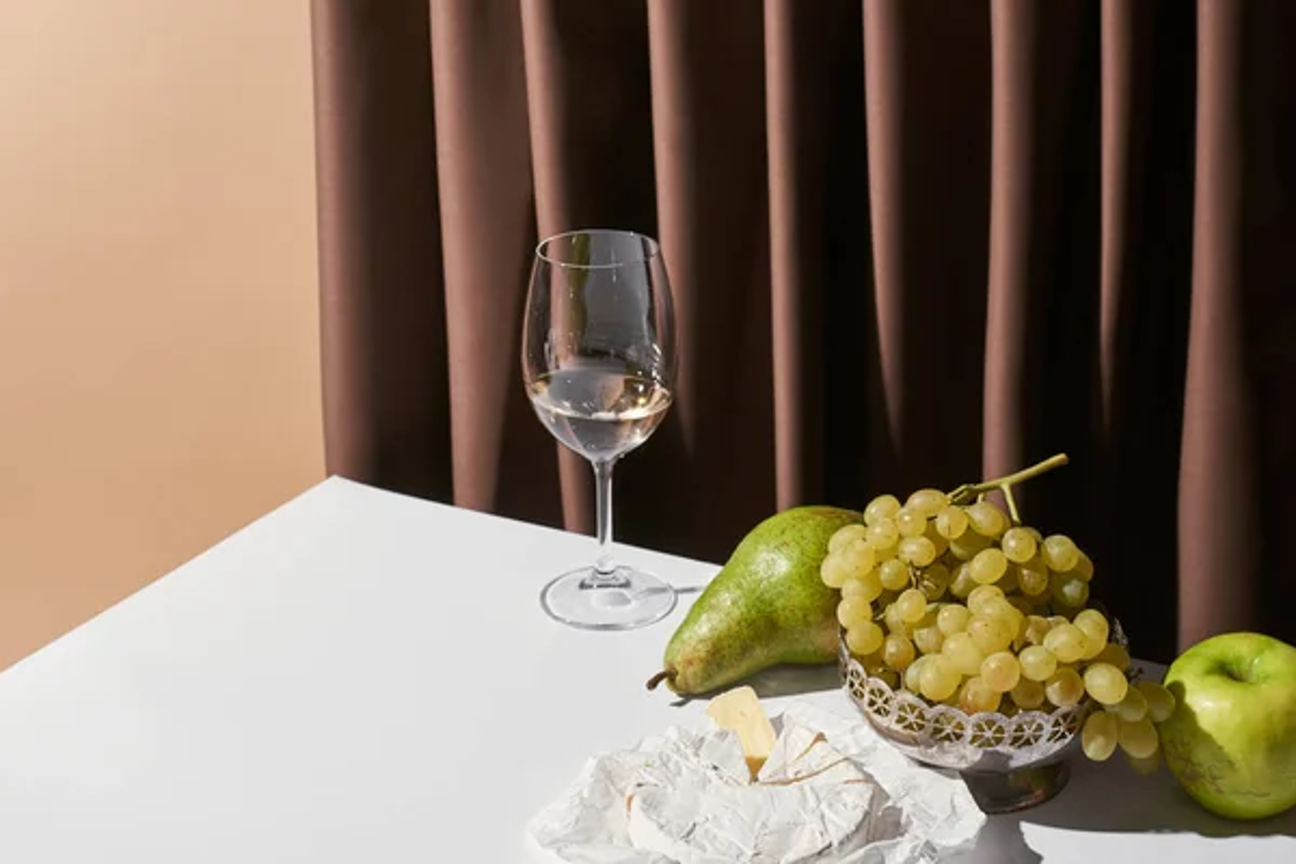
Q: From the camera, how far is the green pear (metres)? Roughly is fine.
A: 1.2 meters.
Q: What depth would a depth sensor at the camera report for the metal fruit bowl @ (973, 739) (metres)? Roughly is fine.
A: 1.1 meters.
Q: Between the green pear @ (761, 605) and the cheese wedge @ (746, 724), what's the distance (metres)? Roughly is fine.
A: 0.1 meters.
Q: the bunch of green grapes further from lens than the wine glass
(yes/no)
A: No.
Q: How far into the scene is the bowl pedestal foot, counting from the camera (metres)? Roughly is fine.
A: 1.1 meters.
Q: the depth at the cheese wedge @ (746, 724) (metres)? Roughly is fine.
A: 1.1 meters.
